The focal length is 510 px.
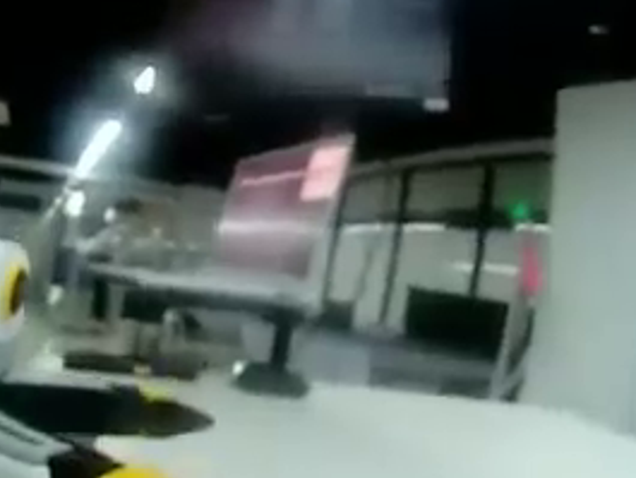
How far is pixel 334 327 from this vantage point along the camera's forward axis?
107.95 inches

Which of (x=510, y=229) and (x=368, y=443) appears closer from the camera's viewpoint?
(x=368, y=443)

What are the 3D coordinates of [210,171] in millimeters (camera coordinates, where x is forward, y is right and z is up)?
(5054, -1050, 697)

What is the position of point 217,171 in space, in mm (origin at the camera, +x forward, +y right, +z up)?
(5093, -985, 699)

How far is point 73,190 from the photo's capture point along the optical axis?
4576 mm

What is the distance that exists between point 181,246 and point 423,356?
3.00 metres

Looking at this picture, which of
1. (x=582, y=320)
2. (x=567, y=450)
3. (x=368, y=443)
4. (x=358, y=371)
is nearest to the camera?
(x=368, y=443)

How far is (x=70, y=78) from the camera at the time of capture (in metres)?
3.92

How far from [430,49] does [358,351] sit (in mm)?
1820

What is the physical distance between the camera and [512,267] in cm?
388.2

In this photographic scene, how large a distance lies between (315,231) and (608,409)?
2.40 m

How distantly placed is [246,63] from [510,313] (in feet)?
8.03

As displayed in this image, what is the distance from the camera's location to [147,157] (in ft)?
15.80

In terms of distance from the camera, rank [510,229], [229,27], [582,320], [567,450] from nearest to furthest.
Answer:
[567,450] < [229,27] < [582,320] < [510,229]

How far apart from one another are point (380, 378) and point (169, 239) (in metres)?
3.04

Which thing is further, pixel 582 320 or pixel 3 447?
pixel 582 320

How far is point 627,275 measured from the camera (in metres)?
2.48

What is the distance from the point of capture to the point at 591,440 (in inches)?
31.82

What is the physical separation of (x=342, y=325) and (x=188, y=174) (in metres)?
2.82

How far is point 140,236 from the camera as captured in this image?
470.1cm

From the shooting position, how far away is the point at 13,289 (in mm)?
194

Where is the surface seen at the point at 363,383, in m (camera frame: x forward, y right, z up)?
(2.303, 0.222, -0.657)

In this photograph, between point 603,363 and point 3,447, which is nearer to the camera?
point 3,447
